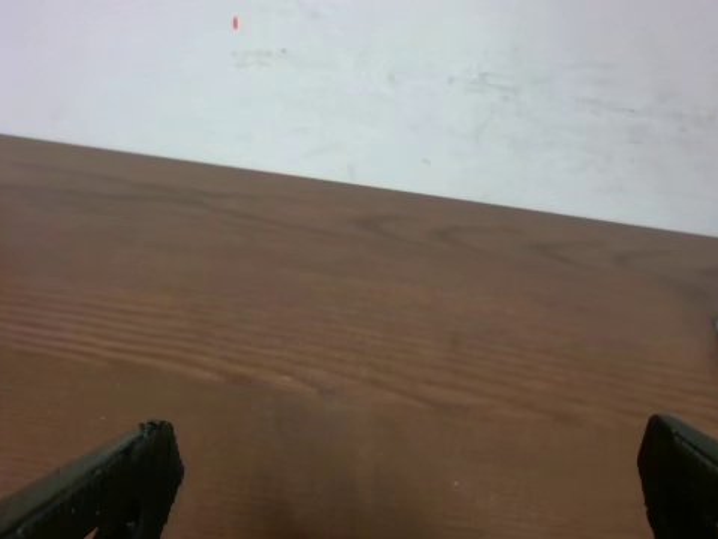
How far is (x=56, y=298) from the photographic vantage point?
38.4cm

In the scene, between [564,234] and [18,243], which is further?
[564,234]

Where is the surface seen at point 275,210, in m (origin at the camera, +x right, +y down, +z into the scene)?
(-0.089, -0.064, 0.537)

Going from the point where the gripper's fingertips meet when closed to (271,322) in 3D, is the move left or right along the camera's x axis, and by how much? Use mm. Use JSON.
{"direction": "left", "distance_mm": 74}

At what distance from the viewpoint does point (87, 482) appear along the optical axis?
2.86 inches

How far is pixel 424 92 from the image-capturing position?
543 millimetres

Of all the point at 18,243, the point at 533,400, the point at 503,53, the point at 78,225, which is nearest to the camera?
the point at 533,400

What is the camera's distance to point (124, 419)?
297mm

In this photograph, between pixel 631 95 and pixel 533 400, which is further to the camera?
pixel 631 95

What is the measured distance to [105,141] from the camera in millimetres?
630

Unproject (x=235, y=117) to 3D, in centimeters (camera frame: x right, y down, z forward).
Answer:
(-14.5, -18.1, 59.2)

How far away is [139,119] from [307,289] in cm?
35.1

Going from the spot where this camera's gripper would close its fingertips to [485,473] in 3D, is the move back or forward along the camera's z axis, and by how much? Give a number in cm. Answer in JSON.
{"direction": "forward", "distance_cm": 18.7}

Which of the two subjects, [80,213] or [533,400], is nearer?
[533,400]

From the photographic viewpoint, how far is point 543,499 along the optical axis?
27.1cm

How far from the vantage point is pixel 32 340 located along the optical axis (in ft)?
1.134

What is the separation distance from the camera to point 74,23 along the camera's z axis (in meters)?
0.561

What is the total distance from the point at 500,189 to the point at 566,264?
13.9 cm

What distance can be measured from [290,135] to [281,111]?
2.9 cm

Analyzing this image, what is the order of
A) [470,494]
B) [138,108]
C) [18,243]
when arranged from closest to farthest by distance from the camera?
[470,494]
[18,243]
[138,108]

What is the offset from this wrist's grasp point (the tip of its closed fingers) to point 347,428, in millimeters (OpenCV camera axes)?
(-13, 65, 208)

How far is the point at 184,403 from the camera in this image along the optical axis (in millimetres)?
311

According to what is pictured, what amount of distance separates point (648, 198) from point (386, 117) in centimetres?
33.8

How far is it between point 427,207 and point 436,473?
0.360 meters

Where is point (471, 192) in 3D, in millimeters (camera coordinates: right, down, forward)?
(142, -96, 597)

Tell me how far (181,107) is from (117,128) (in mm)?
91

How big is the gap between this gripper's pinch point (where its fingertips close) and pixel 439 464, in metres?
0.211
